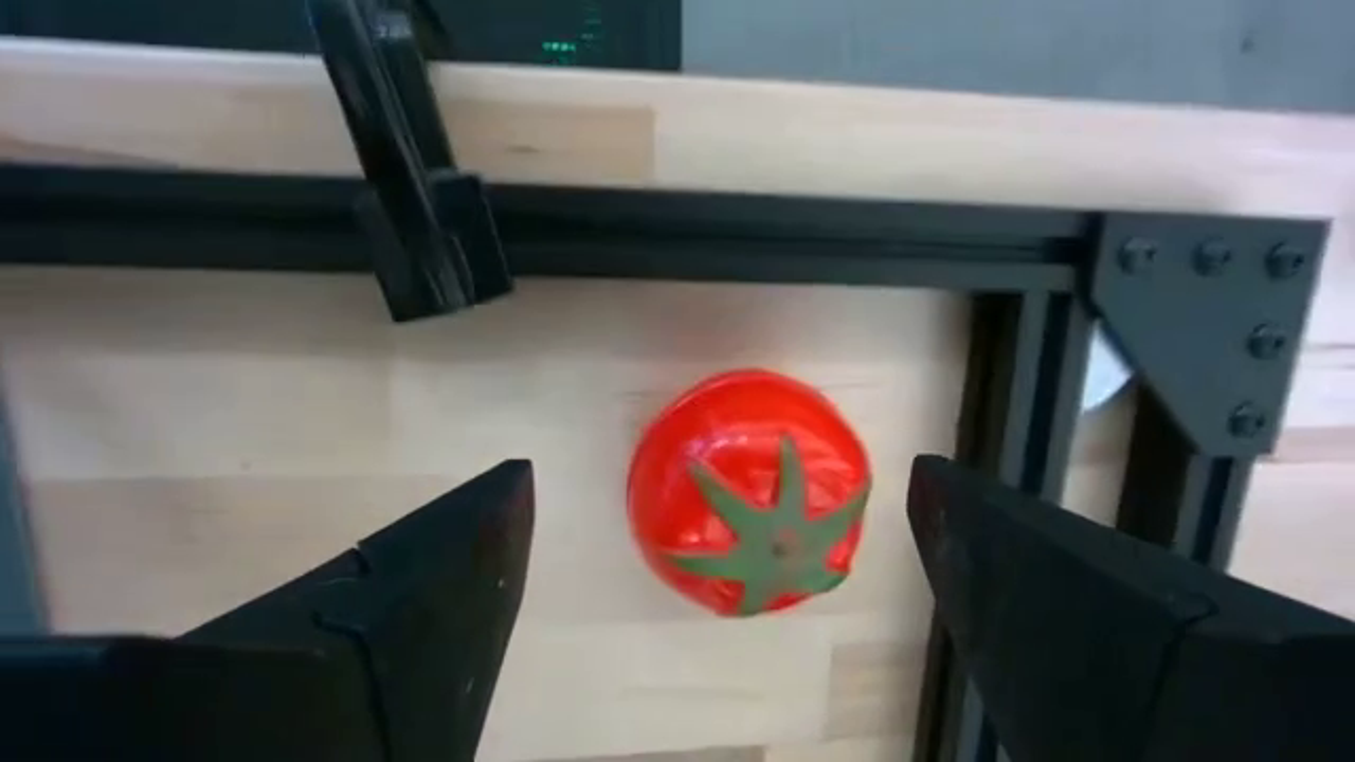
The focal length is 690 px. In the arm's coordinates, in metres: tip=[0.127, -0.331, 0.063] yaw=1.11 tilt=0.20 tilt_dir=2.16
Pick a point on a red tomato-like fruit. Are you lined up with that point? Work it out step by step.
Red tomato-like fruit: pixel (750, 468)
Where the gripper would land: (708, 439)
Offset right in the picture ≈ 0.008 m
Offset up in the picture ≈ -0.006 m
Picture right, in the arm's axes = (cos(yaw), sin(yaw)) = (cos(1.11), sin(1.11)) = (0.445, 0.896)
Picture up, in the arm's axes = (-sin(yaw), cos(yaw)) = (-0.896, 0.445)
Move = offset right × picture right + offset up × picture up = 0.008 × (0.445, 0.896) + (-0.006) × (-0.896, 0.445) = (0.009, 0.004) m
Target = tip + move = (0.127, -0.331) + (0.009, 0.004) = (0.136, -0.327) m
Distance to move = √(0.009² + 0.004²) = 0.010 m
Lined up (within 0.02 m)? 0.010 < 0.02, so yes
